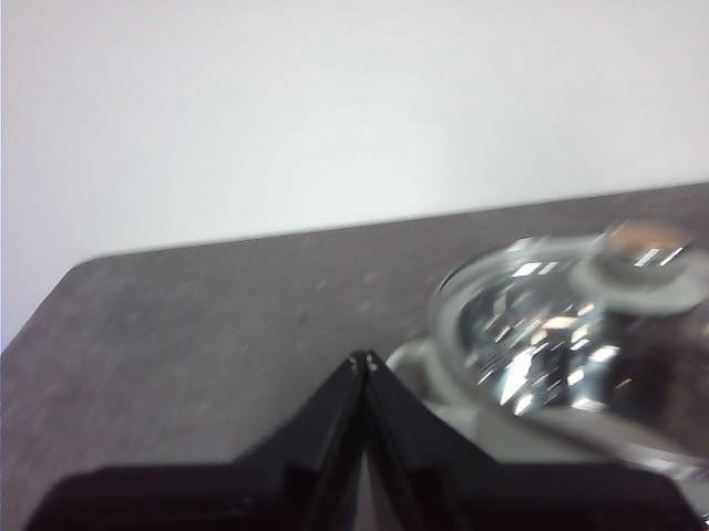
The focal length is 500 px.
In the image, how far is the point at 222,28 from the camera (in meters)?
0.685

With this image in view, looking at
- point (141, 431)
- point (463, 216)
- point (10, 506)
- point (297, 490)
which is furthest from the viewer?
point (463, 216)

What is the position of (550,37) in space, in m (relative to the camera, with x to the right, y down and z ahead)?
(0.284, -0.349, 0.767)

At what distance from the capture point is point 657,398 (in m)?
0.389

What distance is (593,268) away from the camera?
305 millimetres

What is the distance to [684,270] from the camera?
0.892ft

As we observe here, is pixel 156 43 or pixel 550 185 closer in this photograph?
pixel 156 43

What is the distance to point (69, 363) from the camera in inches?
21.29

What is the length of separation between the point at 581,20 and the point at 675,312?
25.85 inches

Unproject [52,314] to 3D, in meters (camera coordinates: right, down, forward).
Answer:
(-0.391, 0.061, 0.637)

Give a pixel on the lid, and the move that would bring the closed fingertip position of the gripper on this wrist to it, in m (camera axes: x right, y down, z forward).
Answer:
(565, 332), offset (0.165, 0.027, 0.278)

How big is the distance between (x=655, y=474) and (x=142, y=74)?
773 mm

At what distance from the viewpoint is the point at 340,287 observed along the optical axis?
649 mm

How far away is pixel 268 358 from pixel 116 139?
42.8 cm

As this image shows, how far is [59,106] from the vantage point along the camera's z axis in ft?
2.265

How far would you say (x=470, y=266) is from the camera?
0.383m

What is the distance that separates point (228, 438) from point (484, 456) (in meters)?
0.392

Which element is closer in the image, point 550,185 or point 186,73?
point 186,73
